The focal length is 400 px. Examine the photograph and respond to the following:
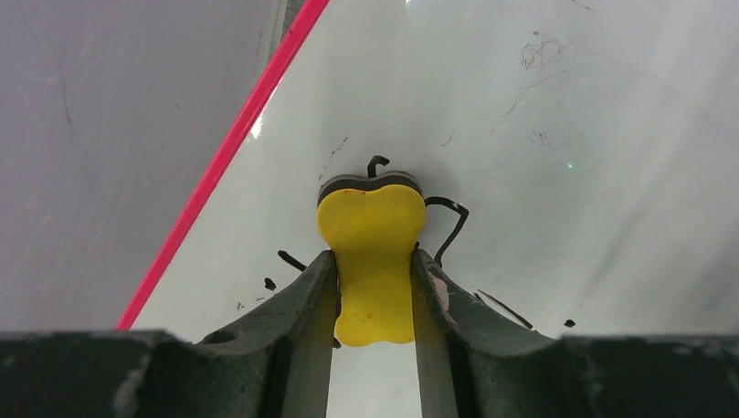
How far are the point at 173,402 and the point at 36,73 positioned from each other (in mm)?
393

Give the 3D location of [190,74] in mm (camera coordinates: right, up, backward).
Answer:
(-188, 142, -419)

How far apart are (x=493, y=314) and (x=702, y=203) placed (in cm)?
13.5

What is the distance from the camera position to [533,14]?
13.0 centimetres

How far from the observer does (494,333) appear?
0.07 m

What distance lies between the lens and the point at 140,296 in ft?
0.63

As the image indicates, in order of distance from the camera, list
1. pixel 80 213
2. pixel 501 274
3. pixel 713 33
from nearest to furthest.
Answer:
1. pixel 713 33
2. pixel 501 274
3. pixel 80 213

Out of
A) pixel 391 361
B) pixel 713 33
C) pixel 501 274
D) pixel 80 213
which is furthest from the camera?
pixel 80 213

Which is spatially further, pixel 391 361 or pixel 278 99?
pixel 391 361

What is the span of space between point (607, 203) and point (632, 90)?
46mm

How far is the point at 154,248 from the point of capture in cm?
44.1

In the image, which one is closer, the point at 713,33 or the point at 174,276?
the point at 713,33

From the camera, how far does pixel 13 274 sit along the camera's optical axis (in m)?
0.34

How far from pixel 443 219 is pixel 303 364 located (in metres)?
0.10

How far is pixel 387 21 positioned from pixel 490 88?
0.04 metres

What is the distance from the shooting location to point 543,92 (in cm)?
14.1

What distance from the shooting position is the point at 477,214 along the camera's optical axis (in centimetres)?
16.4

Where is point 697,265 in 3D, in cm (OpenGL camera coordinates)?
(14.9, -2.6, -17.4)

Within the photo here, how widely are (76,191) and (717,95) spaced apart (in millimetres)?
451

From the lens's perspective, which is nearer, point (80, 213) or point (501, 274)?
point (501, 274)

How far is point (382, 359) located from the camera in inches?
8.18

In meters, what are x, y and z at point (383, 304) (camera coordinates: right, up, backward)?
(0.005, -0.034, -0.139)

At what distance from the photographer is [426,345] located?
0.315 feet
